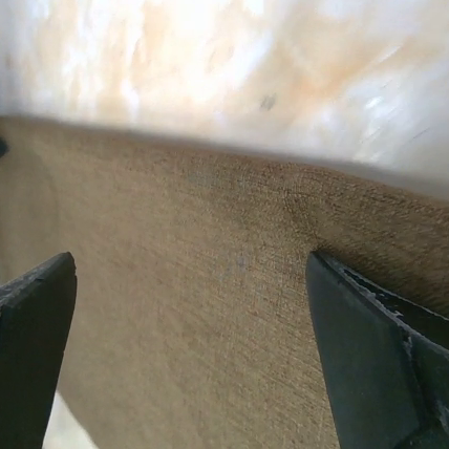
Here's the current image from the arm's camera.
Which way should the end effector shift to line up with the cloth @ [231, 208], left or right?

right

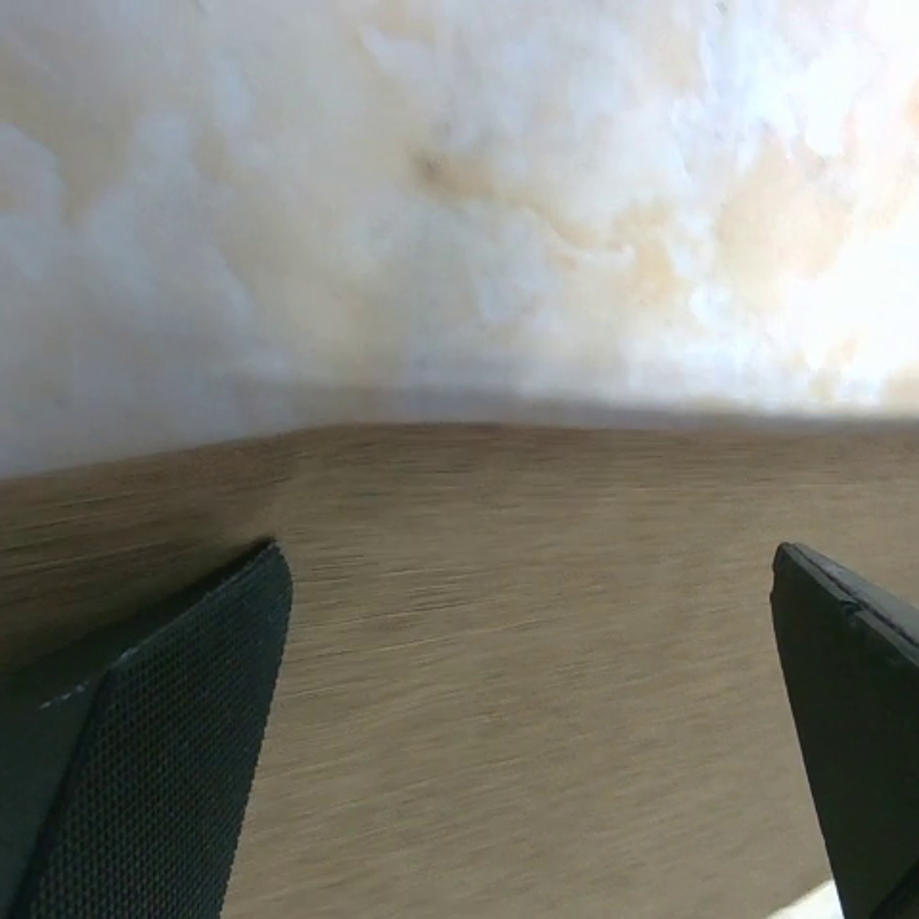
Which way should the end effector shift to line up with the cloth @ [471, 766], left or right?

left

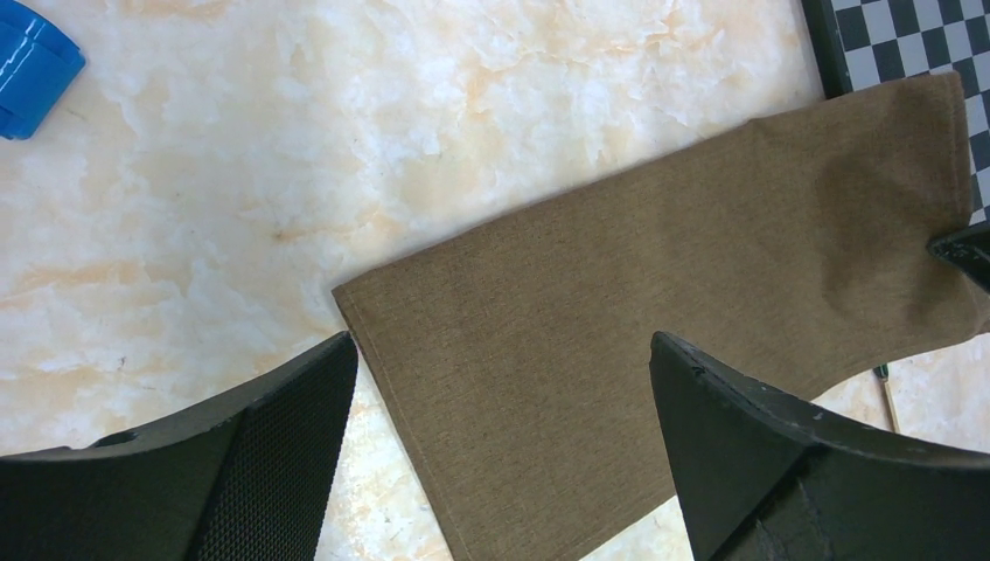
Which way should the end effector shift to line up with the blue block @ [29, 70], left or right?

left

